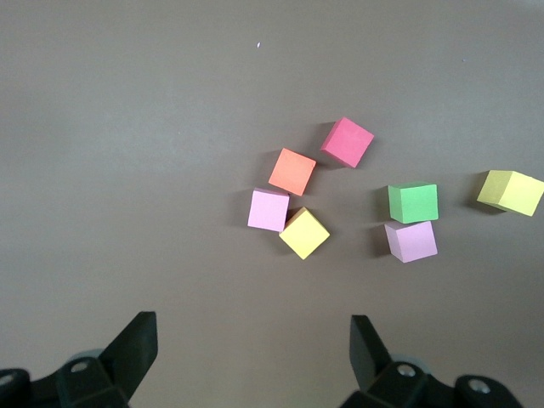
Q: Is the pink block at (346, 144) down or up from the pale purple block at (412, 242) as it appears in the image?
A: up
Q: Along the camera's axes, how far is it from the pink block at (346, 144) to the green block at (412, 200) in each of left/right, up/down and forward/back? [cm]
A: right by 11.4, down by 9.1 and forward by 1.3
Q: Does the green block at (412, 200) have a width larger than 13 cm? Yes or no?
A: no
